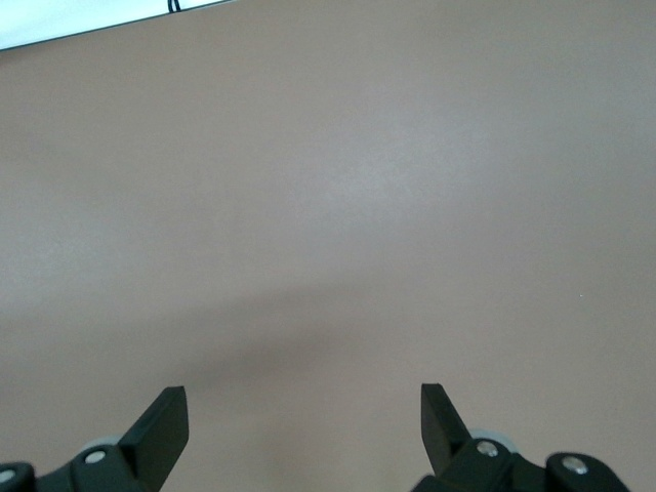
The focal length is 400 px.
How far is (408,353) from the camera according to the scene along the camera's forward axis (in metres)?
0.66

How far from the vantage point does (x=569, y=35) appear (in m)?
0.62

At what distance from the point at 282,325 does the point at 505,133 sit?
0.48 meters

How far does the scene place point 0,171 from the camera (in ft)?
2.14

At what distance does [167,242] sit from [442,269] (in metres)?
0.46

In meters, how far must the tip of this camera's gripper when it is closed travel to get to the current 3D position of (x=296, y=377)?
0.53

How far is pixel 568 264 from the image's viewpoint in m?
0.64

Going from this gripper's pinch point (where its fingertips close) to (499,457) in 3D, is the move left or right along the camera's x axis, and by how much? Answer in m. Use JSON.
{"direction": "right", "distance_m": 0.054}

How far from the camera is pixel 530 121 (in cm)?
62.9

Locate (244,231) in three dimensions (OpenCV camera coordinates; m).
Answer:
(-0.142, -0.027, 0.653)

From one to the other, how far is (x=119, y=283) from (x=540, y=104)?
0.75 m

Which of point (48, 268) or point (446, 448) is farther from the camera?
point (48, 268)

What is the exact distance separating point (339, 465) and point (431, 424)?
61.5cm

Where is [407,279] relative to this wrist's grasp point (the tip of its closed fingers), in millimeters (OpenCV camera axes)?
(136, -8, 486)

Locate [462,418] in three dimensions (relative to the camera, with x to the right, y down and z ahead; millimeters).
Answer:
(220, 285, 655)

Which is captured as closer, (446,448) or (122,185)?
(446,448)

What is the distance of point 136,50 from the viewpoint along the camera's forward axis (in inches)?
25.13

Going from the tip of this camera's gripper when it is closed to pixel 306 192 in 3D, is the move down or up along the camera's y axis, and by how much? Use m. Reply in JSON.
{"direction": "up", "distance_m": 0.150}

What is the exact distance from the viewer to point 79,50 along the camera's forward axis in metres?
0.64

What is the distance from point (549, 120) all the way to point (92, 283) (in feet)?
2.61

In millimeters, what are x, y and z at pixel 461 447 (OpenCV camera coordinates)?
(37, 57, 112)

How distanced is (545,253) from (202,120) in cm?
59.9

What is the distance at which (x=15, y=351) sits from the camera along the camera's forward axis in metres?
0.67

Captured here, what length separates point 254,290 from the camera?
0.66 meters
